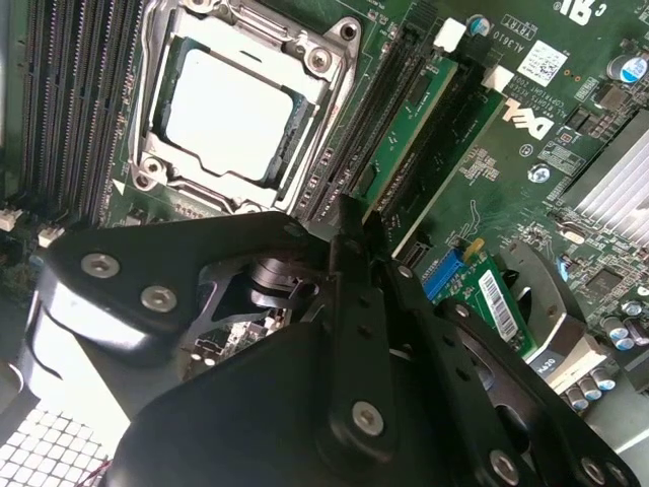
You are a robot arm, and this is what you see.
Is point (210, 287) or is point (311, 455) the farther one from the camera?
Point (210, 287)
What distance separates point (211, 15) from the camera? Measure in inches.
About 5.5 inches
I'd like the distance from the camera to point (272, 99). Measure in inches.
About 5.9 inches
Estimate how far from the lens point (308, 66) is. Measure in inches.
About 5.7 inches
what depth is point (490, 94) at
Measure in inches.
About 5.0 inches
is point (99, 161) closer than 4.3 inches to the camera
Yes or no?
No
Find the distance between point (308, 66) and point (99, 161). Measure in inches.
About 4.0 inches
